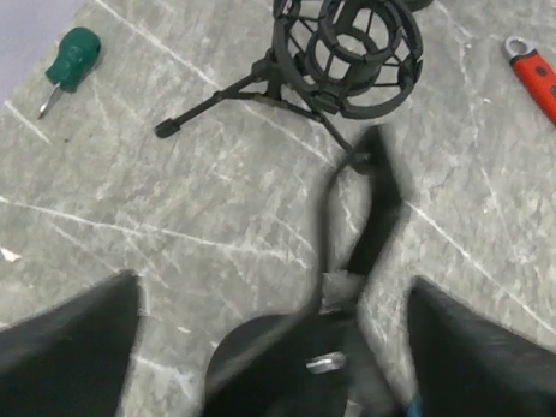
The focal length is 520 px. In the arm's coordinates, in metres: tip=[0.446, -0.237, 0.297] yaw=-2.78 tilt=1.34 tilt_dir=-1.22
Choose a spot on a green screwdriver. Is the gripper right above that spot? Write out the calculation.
Green screwdriver: pixel (72, 58)
Where the gripper would land: (259, 402)
Gap right in the picture ~ -0.184 m
Gap up in the picture ~ 0.290 m
Picture right, in the arm's axes = (cos(yaw), sin(yaw)) = (cos(-2.78), sin(-2.78)) = (-0.935, -0.354)
Picture up, in the arm's axes = (-sin(yaw), cos(yaw)) = (0.354, -0.935)
Move = gap right * picture right + gap up * picture up = -0.184 * (-0.935, -0.354) + 0.290 * (0.354, -0.935) = (0.275, -0.206) m
Goal = tip + move = (0.446, -0.237) + (0.275, -0.206) = (0.721, -0.443) m
Distance to move = sqrt(0.275**2 + (-0.206)**2) = 0.344 m
Lined up (within 0.02 m)? 0.344 >= 0.02, so no
